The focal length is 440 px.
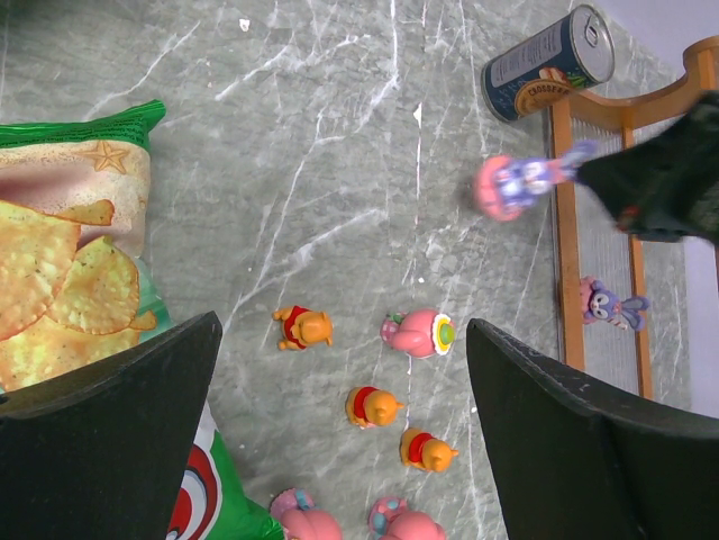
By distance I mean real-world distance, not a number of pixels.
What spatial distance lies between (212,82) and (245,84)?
0.082ft

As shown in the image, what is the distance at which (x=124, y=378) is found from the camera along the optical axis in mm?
91

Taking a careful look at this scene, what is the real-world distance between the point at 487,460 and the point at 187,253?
0.348 m

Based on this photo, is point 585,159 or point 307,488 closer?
point 307,488

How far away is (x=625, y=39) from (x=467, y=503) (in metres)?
0.719

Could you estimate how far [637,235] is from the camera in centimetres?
31.4

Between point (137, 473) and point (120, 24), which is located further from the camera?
point (120, 24)

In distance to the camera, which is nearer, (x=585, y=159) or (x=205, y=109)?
(x=205, y=109)

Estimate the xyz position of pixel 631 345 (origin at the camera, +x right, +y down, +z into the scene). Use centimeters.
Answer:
(38.4, 10.2, 61.1)

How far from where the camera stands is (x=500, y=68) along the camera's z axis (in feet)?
1.513

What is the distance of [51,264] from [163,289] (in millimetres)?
109

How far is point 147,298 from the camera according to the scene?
0.218 metres

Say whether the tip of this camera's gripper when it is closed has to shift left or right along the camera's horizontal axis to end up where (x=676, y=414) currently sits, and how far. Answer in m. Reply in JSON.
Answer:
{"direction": "right", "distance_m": 0.057}

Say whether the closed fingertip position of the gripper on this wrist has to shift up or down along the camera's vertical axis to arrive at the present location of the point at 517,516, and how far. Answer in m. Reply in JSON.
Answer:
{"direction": "down", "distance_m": 0.038}

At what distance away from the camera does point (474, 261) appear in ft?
1.488

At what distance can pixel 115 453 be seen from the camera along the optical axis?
0.088 m

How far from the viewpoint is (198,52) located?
315 mm

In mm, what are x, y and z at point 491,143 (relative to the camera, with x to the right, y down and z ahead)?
(147, -143, 484)

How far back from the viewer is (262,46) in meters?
0.343

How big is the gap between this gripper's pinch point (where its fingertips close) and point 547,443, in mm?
79

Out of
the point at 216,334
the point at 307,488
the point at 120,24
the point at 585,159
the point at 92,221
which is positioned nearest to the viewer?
the point at 216,334

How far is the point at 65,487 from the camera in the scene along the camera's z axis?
74 millimetres

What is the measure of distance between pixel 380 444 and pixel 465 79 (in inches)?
14.95

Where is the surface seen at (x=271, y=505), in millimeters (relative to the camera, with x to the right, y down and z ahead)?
(-62, 167, 313)

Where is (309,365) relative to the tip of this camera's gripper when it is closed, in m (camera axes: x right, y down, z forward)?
(-0.032, 0.054, 0.193)

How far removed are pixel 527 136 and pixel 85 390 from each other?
21.23 inches

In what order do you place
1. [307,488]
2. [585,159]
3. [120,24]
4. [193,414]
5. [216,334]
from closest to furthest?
[193,414] → [216,334] → [120,24] → [307,488] → [585,159]
